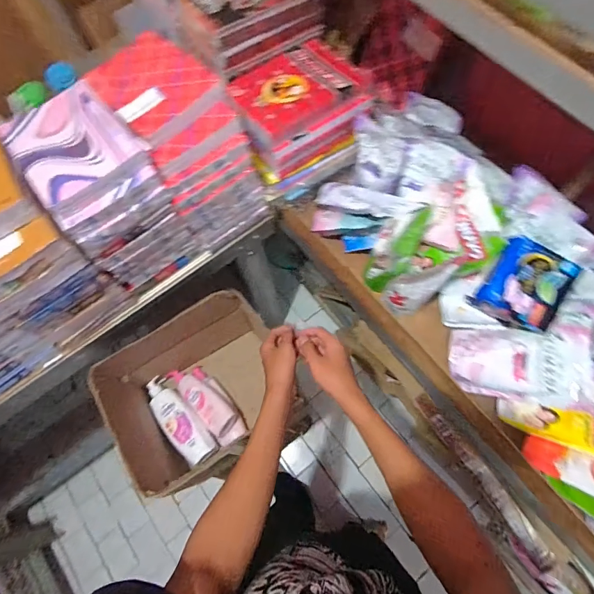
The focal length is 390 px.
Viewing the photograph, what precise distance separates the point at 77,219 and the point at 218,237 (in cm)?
27.8

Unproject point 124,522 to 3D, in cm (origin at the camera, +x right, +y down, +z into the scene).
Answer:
(-61.8, 80.8, 138.4)

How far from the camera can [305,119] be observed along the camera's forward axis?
74.6 centimetres

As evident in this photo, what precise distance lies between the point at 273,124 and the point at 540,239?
529 millimetres

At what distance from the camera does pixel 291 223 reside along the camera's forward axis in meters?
0.858

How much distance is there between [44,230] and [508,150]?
108.6cm

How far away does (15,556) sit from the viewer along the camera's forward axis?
1.197m

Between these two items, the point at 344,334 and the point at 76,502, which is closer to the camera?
the point at 344,334

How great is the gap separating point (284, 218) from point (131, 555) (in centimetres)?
132.8

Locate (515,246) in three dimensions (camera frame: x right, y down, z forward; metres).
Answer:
(0.356, -0.082, 0.630)

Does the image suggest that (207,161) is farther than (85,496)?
No

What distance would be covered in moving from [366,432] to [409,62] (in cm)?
76.1

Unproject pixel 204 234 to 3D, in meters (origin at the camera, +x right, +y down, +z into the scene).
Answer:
(-0.188, -0.128, 0.781)

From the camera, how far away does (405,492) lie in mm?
490

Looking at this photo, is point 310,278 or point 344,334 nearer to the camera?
point 344,334

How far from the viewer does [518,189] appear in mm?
668

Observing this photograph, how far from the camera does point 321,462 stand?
1.403 metres

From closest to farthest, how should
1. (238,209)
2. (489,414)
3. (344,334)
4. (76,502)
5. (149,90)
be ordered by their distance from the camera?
(149,90), (489,414), (238,209), (344,334), (76,502)

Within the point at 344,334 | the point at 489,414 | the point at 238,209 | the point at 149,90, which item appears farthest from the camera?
the point at 344,334

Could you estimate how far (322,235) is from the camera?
80.3 centimetres

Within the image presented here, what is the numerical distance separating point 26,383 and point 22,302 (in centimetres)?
24.2

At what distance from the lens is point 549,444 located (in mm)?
651

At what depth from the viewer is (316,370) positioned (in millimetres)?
603
